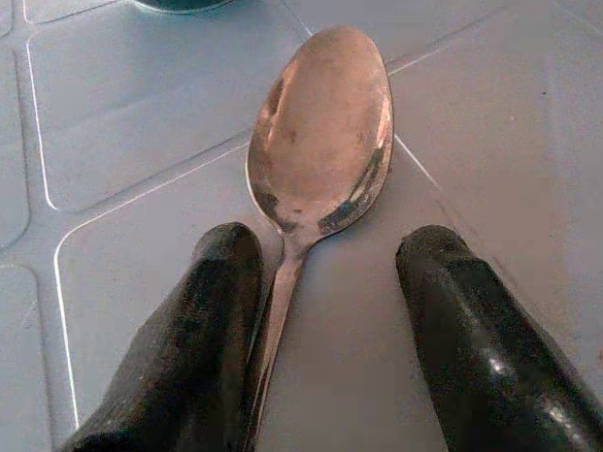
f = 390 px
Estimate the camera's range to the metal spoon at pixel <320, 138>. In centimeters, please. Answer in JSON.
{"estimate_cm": 11.8}
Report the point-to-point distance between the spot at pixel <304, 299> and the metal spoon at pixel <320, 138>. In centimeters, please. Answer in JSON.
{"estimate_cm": 4.9}
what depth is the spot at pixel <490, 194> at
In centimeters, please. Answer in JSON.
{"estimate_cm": 11.2}
